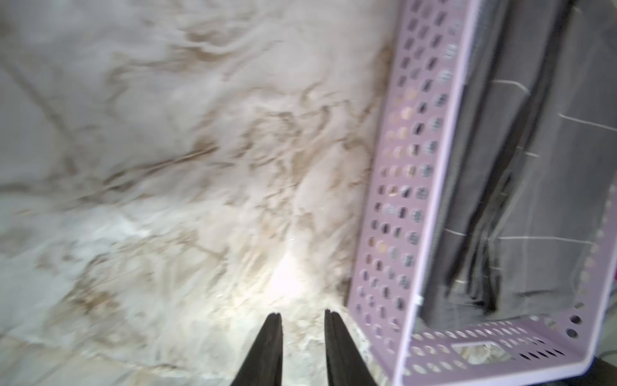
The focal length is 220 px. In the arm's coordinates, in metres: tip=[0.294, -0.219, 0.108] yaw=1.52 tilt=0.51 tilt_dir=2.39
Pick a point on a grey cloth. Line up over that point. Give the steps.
Grey cloth: at (532, 166)
Where the gripper would land: (268, 249)
Offset right in the picture ≈ 0.190 m
Offset up in the picture ≈ 0.065 m
Picture right, in the arm's axes = (cos(yaw), sin(yaw)) = (cos(1.52), sin(1.52)) = (0.051, 0.999)
Picture up, in the arm's axes = (-sin(yaw), cos(yaw)) = (-0.999, 0.051)
Move = offset right × picture right + offset up × picture up = 0.190 × (0.051, 0.999) + 0.065 × (-0.999, 0.051) = (-0.055, 0.193) m
Target = tip + move = (0.294, -0.219) + (-0.055, 0.193) = (0.239, -0.026) m
Length of the move = √((-0.055)² + 0.193²) = 0.201 m
Lined up before the move (within 0.02 m)? 0.201 ≥ 0.02, so no
